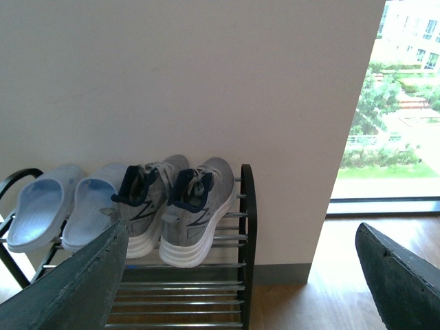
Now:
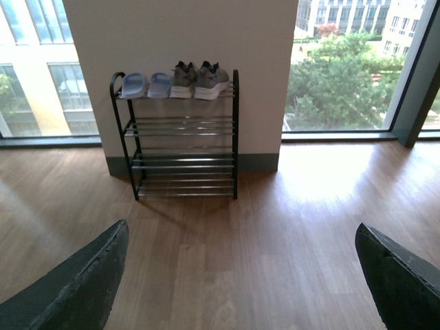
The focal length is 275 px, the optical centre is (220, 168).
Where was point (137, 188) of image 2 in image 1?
hidden
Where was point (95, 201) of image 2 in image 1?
hidden
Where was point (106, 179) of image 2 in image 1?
hidden
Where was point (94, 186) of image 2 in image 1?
hidden
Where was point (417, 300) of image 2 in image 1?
on the gripper
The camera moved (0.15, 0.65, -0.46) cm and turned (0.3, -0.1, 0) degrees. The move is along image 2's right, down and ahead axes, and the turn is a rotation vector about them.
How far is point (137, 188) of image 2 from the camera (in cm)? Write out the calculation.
Match in image 1: hidden, so can't triangulate
Depth by eye ≈ 133.0 cm
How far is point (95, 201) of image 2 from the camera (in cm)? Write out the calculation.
Match in image 1: hidden, so can't triangulate
Depth by eye ≈ 128.2 cm
